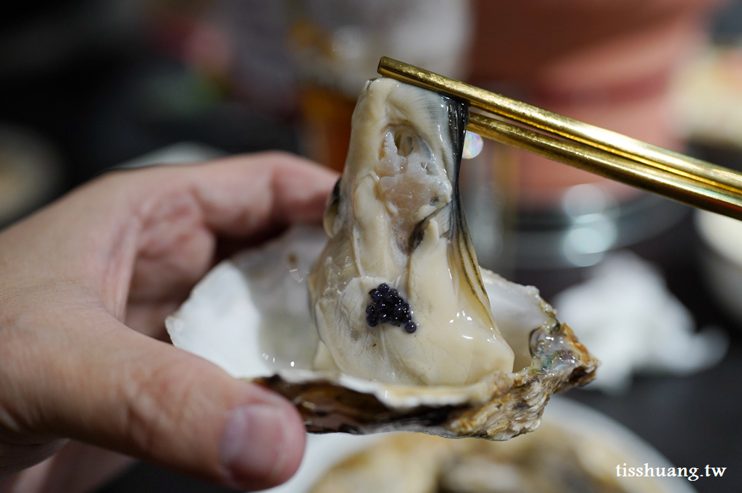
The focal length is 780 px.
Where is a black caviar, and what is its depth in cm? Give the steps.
Pixel: (389, 308)
Edge pixels: (369, 295), (416, 329)
Size in the image = sqrt((416 - 369)^2 + (329 - 295)^2) = 58 px
Actual size ≈ 1.4 cm
Depth = focal length * actual size / size in the image = 780 * 1.4 / 58 = 18.8 cm
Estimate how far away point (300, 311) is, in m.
0.22
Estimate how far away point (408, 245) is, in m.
0.19
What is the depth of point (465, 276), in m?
0.19
